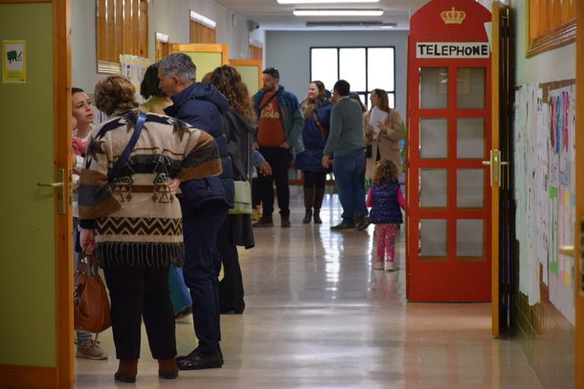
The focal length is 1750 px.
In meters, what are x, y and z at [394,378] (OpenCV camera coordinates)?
(0.47, 0.85, 8.06)

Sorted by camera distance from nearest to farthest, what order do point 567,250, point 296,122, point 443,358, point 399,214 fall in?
point 567,250 < point 443,358 < point 399,214 < point 296,122

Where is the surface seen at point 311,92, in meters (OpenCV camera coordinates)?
(0.22, -1.14, 19.56)

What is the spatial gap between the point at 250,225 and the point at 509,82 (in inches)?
70.9

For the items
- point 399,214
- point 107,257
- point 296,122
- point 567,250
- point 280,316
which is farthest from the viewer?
point 296,122

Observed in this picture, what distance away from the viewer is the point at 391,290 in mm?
12256

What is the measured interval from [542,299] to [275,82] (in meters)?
10.8

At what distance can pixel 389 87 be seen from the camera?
35.5 meters

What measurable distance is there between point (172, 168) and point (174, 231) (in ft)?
0.95

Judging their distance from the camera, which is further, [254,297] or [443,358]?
[254,297]

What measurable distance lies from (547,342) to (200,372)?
1.69m

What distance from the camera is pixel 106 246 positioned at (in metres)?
7.33

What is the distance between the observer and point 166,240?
7385 millimetres

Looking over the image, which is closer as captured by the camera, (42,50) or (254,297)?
(42,50)

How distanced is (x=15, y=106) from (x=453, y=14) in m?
4.18

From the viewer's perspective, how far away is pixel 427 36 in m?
11.1

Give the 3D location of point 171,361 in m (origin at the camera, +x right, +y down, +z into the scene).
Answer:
(-0.55, 0.76, 7.98)

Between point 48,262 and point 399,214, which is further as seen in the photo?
point 399,214

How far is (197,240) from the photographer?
813 centimetres

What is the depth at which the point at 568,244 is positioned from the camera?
643 cm

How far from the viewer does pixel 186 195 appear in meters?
7.96

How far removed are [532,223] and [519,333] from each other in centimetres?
112

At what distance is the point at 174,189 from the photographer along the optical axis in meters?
7.53
